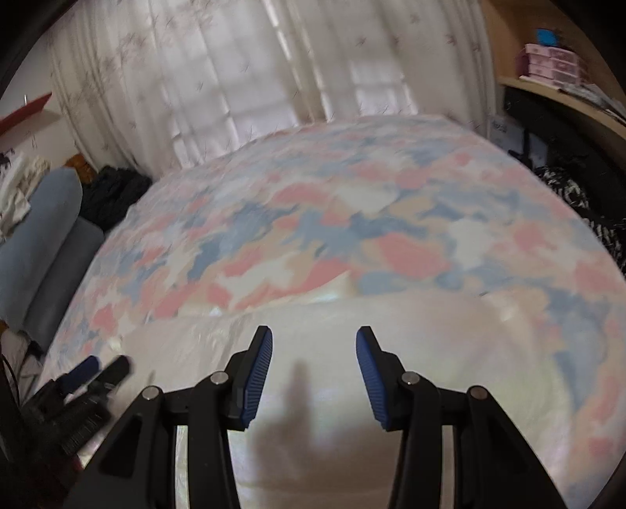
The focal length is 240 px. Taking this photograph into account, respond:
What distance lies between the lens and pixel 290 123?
101.1 cm

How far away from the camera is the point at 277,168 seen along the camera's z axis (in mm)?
640

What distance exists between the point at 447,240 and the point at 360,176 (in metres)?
0.261

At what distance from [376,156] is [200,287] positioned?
51.6 cm

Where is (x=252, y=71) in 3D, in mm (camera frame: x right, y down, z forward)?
(-279, -895, 783)

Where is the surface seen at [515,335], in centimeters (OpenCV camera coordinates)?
(22.2, 7.2, 18.7)

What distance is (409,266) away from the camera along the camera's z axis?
1.038 feet

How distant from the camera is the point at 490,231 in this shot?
1.022 feet

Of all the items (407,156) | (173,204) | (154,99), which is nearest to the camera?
(407,156)

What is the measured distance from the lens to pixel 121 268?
526 mm

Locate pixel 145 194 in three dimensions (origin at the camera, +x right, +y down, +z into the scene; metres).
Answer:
(-0.822, -0.367, 0.919)

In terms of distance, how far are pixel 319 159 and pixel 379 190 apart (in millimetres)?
255

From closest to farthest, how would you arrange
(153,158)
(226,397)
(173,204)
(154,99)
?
(226,397) < (173,204) < (154,99) < (153,158)

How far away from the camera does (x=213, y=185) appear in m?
0.693

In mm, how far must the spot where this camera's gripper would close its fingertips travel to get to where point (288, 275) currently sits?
234

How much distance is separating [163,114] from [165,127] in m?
0.074

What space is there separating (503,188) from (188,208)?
32.38 inches

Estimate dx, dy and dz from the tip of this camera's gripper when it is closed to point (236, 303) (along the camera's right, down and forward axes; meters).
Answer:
(-0.116, 0.013, 0.214)

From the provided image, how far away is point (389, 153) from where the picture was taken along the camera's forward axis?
0.558 m

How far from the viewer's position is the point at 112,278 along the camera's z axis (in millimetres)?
507

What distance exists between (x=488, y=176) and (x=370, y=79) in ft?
2.611

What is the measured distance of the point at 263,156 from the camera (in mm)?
773

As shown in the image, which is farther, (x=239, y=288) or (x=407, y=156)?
(x=407, y=156)

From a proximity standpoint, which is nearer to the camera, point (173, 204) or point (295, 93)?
point (173, 204)

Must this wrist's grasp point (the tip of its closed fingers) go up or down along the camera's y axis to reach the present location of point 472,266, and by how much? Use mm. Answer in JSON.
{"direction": "up", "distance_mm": 41}

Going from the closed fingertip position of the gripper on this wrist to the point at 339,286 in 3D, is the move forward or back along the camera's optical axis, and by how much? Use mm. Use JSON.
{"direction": "forward", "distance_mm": 147}

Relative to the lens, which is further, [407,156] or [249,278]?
[407,156]
